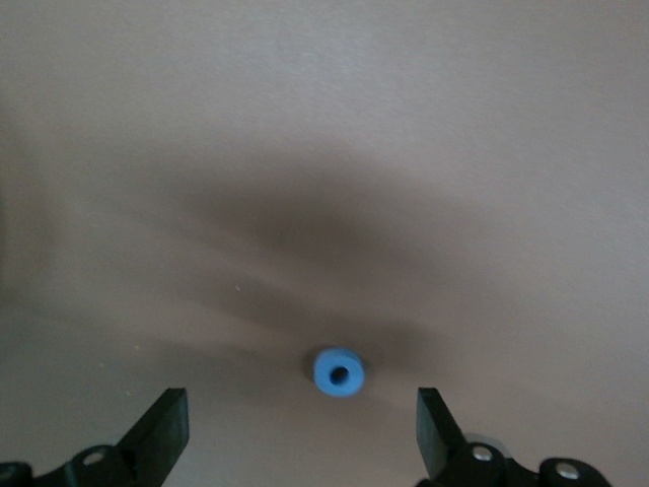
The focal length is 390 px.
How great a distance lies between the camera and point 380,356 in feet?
0.678

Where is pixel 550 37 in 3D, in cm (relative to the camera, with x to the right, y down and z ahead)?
(9.4, -8.9, 16.4)

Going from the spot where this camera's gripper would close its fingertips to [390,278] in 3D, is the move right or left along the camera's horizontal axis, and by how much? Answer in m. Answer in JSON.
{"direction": "right", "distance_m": 0.042}

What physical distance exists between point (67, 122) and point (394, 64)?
144 millimetres

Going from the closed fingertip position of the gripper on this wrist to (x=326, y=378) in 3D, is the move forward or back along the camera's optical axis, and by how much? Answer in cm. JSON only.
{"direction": "forward", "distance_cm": 4.0}

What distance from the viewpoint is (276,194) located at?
0.181 meters

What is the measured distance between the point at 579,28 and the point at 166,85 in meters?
0.176

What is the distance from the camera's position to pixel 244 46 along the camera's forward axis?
16.3cm

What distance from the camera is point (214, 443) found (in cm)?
22.0

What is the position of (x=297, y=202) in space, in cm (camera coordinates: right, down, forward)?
(-1.4, -2.1, 18.2)

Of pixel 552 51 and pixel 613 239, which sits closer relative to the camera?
pixel 552 51

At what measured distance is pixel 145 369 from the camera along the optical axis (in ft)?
0.675

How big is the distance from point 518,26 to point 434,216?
0.086m

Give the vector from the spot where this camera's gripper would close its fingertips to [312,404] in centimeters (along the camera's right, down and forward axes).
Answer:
(0.2, 2.3, 5.0)

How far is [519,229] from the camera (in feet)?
0.618

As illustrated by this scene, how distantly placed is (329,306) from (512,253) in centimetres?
9.4

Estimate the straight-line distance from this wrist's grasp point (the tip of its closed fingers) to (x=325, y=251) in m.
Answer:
0.066

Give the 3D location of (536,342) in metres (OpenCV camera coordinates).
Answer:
(0.111, 0.050, 0.206)

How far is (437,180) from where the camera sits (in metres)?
0.181

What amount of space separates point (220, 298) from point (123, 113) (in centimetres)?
9.5

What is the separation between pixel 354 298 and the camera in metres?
0.197

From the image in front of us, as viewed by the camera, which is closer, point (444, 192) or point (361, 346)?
point (444, 192)

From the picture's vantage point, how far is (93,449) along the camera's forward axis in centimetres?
10.5

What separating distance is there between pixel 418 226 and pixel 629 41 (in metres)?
0.117
